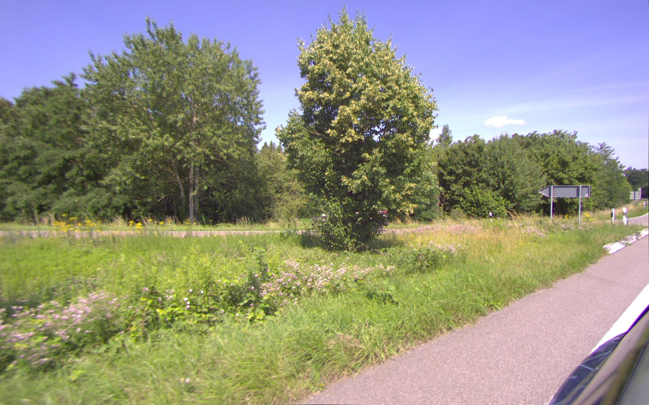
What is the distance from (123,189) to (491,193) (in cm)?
3482

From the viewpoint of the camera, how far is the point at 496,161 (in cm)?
3565

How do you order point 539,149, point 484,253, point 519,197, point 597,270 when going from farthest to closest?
1. point 539,149
2. point 519,197
3. point 484,253
4. point 597,270

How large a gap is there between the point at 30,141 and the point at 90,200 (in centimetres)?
640

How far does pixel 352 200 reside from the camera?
30.9ft

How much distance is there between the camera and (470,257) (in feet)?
27.8

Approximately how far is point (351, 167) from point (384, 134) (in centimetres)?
214

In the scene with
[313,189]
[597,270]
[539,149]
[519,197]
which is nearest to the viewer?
[597,270]

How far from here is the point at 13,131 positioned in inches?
1115

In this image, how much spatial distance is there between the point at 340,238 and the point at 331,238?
1.57 ft

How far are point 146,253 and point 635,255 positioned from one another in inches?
551

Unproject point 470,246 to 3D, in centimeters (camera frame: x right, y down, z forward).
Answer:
(415, 129, 927)

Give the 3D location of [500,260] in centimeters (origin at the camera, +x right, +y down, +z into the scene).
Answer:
(440, 145, 817)

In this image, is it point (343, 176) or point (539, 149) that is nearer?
point (343, 176)

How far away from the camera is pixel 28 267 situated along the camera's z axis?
30.5ft

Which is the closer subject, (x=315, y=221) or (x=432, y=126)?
(x=432, y=126)

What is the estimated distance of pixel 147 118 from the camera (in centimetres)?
2424

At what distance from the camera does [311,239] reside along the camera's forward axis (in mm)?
11340

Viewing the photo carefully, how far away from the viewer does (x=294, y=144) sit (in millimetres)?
9085

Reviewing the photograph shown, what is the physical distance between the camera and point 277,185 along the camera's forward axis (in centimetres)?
3774

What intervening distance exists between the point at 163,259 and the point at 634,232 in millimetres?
18452

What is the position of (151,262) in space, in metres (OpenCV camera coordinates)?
(-4.70, 1.72, 9.38)
